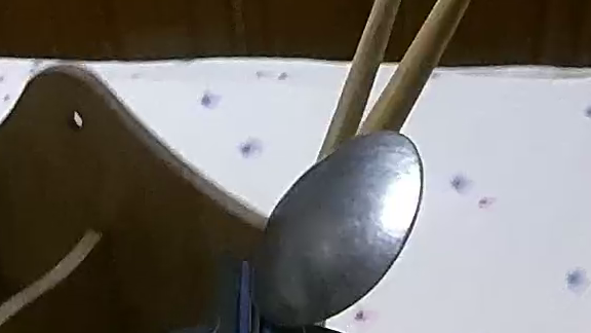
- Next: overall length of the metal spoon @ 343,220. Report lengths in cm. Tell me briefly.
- Tip to tip, the metal spoon @ 343,220 measures about 3.7 centimeters.
